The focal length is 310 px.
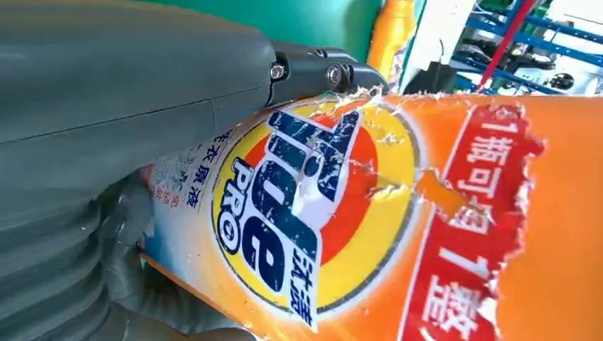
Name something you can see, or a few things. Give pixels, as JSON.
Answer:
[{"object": "torn label", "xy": [320, 214]}]

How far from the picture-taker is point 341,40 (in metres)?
0.458
